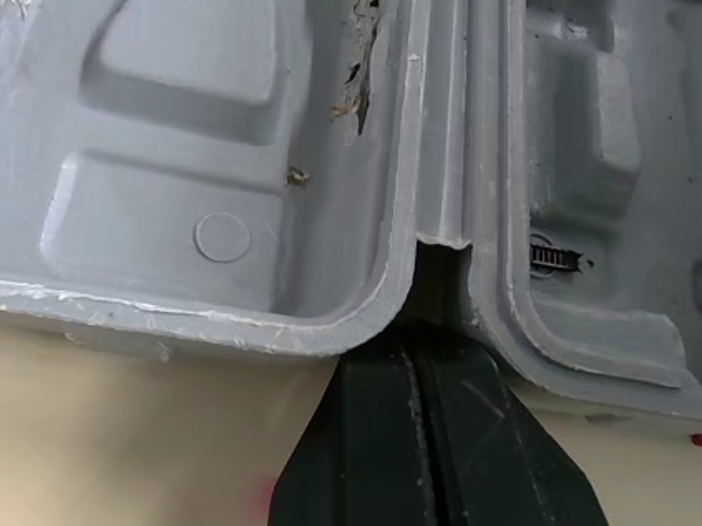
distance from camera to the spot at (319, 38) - 117 mm
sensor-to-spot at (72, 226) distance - 95 mm
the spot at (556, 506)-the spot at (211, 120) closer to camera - The spot at (556, 506)
